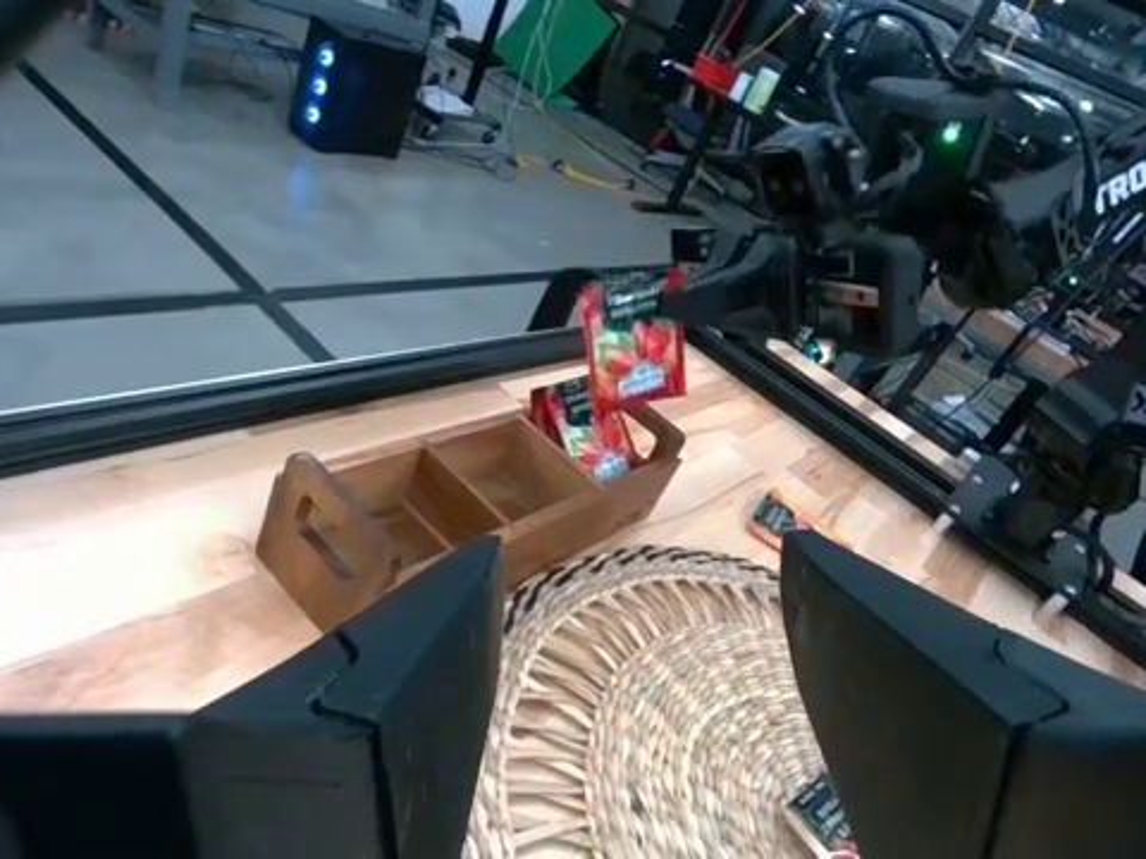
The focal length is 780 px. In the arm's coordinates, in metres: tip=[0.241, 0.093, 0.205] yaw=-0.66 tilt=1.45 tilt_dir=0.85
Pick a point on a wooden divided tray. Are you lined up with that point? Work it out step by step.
Wooden divided tray: pixel (368, 516)
Where the gripper would land, going straight down: below the picture
Error right in the picture ~ -0.041 m
Error up in the picture ~ 0.176 m
Picture right, in the arm's axes = (cos(yaw), sin(yaw)) = (cos(-0.66), sin(-0.66)) = (0.790, -0.613)
Picture up, in the arm's axes = (-sin(yaw), cos(yaw)) = (0.613, 0.790)
Move = error right * picture right + error up * picture up = -0.041 * (0.790, -0.613) + 0.176 * (0.613, 0.790) = (0.075, 0.164) m
New position = tip + move = (0.241, 0.093) + (0.075, 0.164) = (0.316, 0.257) m
Distance to move = sqrt(0.075**2 + 0.164**2) = 0.180 m
Lined up (within 0.02 m)? 0.180 >= 0.02, so no
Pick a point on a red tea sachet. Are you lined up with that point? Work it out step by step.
Red tea sachet: pixel (633, 342)
Where the gripper would land, going straight down: below the picture
Error right in the picture ~ 0.054 m
Error up in the picture ~ 0.312 m
Picture right, in the arm's axes = (cos(yaw), sin(yaw)) = (cos(-0.66), sin(-0.66)) = (0.790, -0.613)
Picture up, in the arm's axes = (-sin(yaw), cos(yaw)) = (0.613, 0.790)
Move = error right * picture right + error up * picture up = 0.054 * (0.790, -0.613) + 0.312 * (0.613, 0.790) = (0.234, 0.213) m
New position = tip + move = (0.241, 0.093) + (0.234, 0.213) = (0.475, 0.306) m
Distance to move = sqrt(0.234**2 + 0.213**2) = 0.316 m
Lined up (within 0.02 m)? 0.316 >= 0.02, so no
